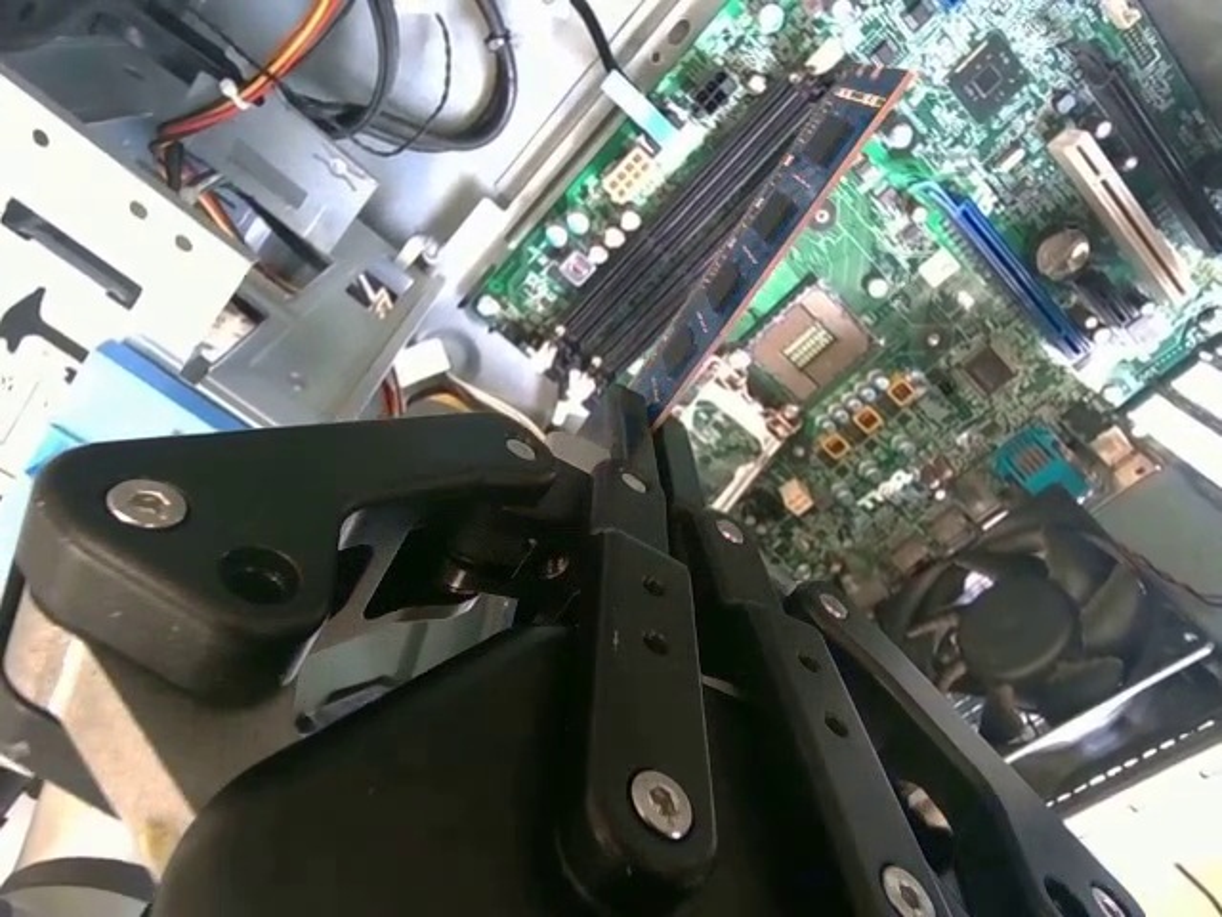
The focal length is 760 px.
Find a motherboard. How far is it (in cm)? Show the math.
Location: (940, 354)
Edge pixels: (687, 53), (1154, 462)
Apparent span = √((1154 - 687)² + (462 - 53)²) = 621 px
True span ≈ 25.1 cm
Depth = focal length · true span / apparent span = 760 · 25.1 / 621 = 30.7 cm
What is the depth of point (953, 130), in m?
0.28
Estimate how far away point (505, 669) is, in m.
0.08
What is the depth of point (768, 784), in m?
0.08
